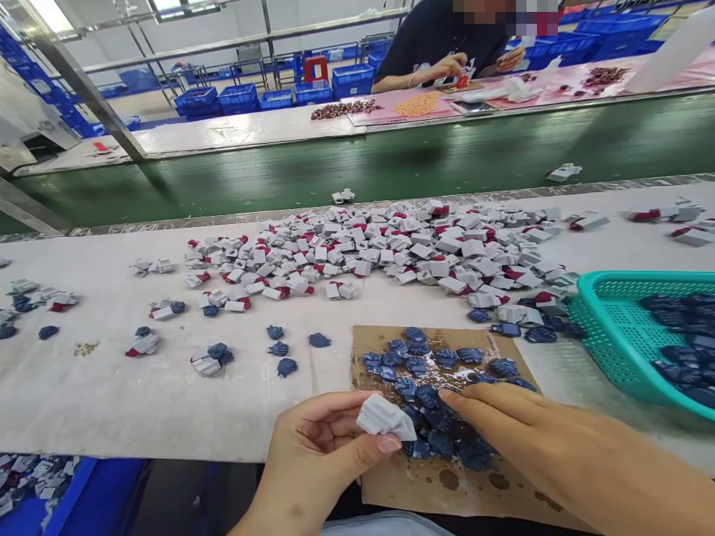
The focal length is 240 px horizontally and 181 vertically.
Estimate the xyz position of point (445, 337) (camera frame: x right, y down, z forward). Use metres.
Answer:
(0.088, 0.099, 0.286)

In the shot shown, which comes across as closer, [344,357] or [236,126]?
[344,357]

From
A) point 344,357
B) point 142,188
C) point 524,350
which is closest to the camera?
point 344,357

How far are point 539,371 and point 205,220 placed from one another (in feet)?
1.735

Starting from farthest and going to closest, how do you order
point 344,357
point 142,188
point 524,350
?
1. point 142,188
2. point 524,350
3. point 344,357

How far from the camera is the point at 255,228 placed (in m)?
0.371

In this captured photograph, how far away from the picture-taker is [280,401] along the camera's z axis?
0.703 ft

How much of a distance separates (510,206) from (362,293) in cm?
29.0

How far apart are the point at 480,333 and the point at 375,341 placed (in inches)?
4.30

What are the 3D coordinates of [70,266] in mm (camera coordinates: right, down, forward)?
(-489, -5, 287)

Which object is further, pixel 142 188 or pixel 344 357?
pixel 142 188

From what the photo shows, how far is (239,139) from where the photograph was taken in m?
0.662

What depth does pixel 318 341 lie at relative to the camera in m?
0.256

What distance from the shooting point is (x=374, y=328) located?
0.280 m

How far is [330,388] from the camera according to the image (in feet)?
0.768

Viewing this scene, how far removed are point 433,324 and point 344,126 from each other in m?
0.778

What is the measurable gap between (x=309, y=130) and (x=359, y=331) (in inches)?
31.19

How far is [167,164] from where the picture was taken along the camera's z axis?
3695 millimetres

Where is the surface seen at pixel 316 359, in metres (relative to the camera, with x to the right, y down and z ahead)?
(-0.044, 0.131, 0.250)

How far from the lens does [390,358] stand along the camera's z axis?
0.249 m

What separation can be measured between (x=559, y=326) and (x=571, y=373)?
5.7cm

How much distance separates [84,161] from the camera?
22.59 inches

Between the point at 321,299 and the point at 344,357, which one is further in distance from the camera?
the point at 321,299
